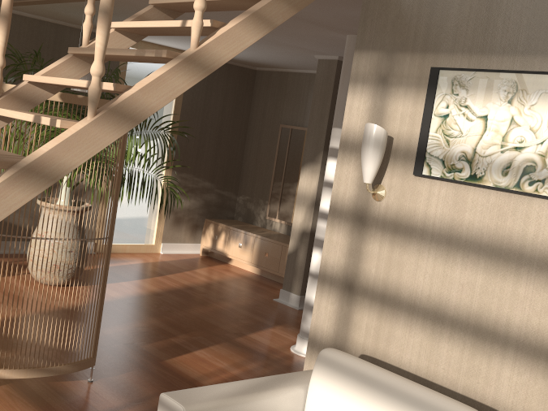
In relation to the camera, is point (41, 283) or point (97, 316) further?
point (41, 283)

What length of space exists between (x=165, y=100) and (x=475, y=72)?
1.31 m

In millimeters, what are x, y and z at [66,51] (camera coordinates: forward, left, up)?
(7314, 2132, 1583)

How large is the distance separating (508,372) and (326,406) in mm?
734

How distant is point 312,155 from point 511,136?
398 cm

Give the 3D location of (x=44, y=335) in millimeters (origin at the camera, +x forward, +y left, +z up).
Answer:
(4937, 1576, -887)

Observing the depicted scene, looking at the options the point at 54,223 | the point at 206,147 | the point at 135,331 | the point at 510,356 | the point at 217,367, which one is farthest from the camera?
the point at 206,147

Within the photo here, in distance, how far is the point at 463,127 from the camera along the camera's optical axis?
308 centimetres

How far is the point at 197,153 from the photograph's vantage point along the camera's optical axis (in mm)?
8686

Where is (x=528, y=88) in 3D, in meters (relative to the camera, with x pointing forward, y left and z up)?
(2.87, -1.01, 0.46)

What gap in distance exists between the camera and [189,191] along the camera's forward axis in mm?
8704

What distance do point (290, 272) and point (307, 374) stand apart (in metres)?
3.81

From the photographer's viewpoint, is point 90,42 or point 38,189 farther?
point 90,42

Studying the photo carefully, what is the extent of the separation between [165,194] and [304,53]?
2.65m

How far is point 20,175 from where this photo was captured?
2.50 metres

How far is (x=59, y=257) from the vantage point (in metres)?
6.12

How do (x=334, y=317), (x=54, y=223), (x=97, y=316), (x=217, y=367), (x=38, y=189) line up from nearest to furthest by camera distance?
(x=38, y=189), (x=334, y=317), (x=97, y=316), (x=217, y=367), (x=54, y=223)

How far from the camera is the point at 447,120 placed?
3.14 meters

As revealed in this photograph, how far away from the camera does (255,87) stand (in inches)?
358

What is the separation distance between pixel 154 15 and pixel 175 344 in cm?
244

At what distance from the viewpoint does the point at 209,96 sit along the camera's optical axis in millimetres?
8645

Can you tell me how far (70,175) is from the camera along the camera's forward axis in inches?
248

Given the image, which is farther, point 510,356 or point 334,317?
point 334,317
